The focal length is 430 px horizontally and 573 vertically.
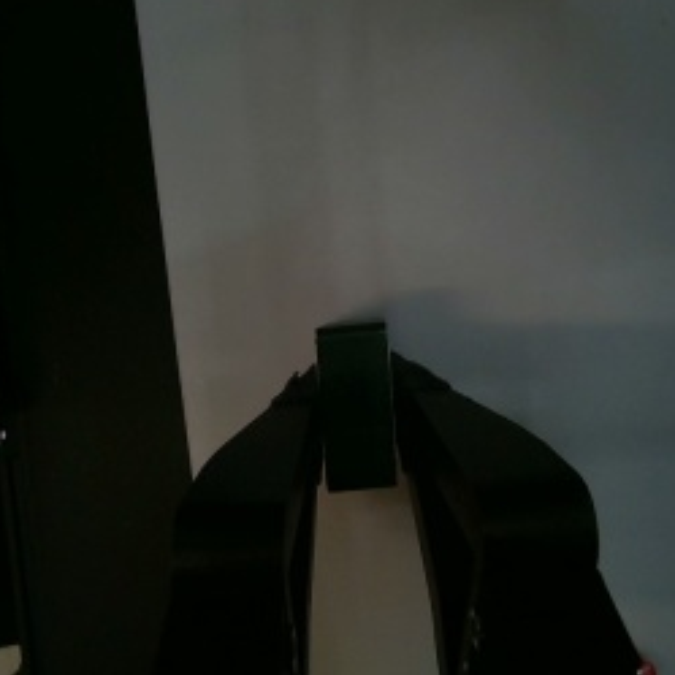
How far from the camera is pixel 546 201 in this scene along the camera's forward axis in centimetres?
14.2

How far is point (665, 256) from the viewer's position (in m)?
0.134

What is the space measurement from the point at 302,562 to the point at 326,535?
5.4cm

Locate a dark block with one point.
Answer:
[356,407]

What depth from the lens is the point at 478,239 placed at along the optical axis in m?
0.147

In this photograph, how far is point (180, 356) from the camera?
0.177 m

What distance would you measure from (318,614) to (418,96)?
149 mm

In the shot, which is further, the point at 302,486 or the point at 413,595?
the point at 413,595

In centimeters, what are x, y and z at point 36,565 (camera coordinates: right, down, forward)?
(-14.4, 8.1, 20.0)

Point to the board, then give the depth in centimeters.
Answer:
(448,177), 14.9 centimeters

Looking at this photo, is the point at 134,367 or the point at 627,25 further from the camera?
the point at 134,367

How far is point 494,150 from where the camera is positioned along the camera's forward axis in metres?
0.145

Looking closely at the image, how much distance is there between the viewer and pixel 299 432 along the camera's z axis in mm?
99

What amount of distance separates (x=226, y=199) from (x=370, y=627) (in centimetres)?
13.8

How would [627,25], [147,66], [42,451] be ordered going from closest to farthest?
[627,25] → [147,66] → [42,451]

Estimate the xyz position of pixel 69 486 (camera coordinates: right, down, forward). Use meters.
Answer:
(-0.124, 0.052, 0.194)

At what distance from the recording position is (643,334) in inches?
5.38

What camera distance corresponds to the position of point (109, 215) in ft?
0.601

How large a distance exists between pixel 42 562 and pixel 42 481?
0.097 ft
